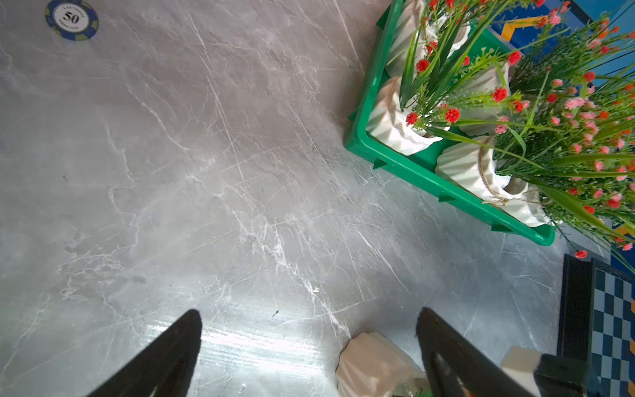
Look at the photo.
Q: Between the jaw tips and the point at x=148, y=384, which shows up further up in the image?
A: The jaw tips are further up in the image.
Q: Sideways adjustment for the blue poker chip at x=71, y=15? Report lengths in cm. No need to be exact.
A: About 24cm left.
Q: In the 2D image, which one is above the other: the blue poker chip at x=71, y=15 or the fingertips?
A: The blue poker chip at x=71, y=15 appears above the fingertips in the 2D image.
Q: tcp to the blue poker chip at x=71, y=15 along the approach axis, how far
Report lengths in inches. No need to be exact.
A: About 8in.
